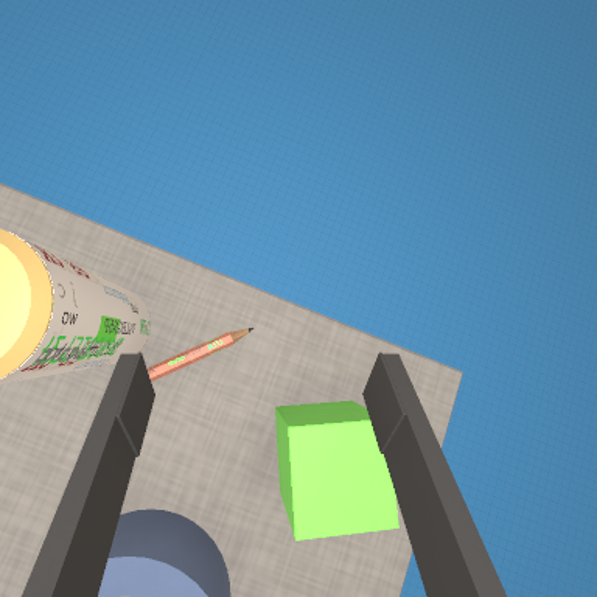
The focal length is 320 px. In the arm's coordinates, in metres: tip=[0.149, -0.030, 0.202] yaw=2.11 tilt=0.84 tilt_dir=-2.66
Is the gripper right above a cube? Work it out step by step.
Cube: at (333, 471)
Where the gripper would land if it went straight down: (245, 356)
Error right in the picture ≈ 0.046 m
Error up in the picture ≈ -0.059 m
Picture right, in the arm's axes = (cos(yaw), sin(yaw)) = (cos(2.11), sin(2.11)) = (-0.513, 0.858)
Picture up, in the arm's axes = (-sin(yaw), cos(yaw)) = (-0.858, -0.513)
Move = error right × picture right + error up × picture up = 0.046 × (-0.513, 0.858) + (-0.059) × (-0.858, -0.513) = (0.027, 0.070) m
Goal = tip + move = (0.149, -0.030) + (0.027, 0.070) = (0.176, 0.040) m
Length of the move = √(0.027² + 0.070²) = 0.075 m
Lined up (within 0.02 m)? 0.075 ≥ 0.02, so no
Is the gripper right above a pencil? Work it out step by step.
Pencil: at (195, 353)
Where the gripper would land if it went straight down: (245, 356)
Error right in the picture ≈ -0.036 m
Error up in the picture ≈ 0.003 m
Picture right, in the arm's axes = (cos(yaw), sin(yaw)) = (cos(2.11), sin(2.11)) = (-0.513, 0.858)
Picture up, in the arm's axes = (-sin(yaw), cos(yaw)) = (-0.858, -0.513)
Move = error right × picture right + error up × picture up = -0.036 × (-0.513, 0.858) + 0.003 × (-0.858, -0.513) = (0.016, -0.032) m
Goal = tip + move = (0.149, -0.030) + (0.016, -0.032) = (0.165, -0.062) m
Length of the move = √(0.016² + (-0.032)²) = 0.036 m
Lined up (within 0.02 m)? 0.036 ≥ 0.02, so no
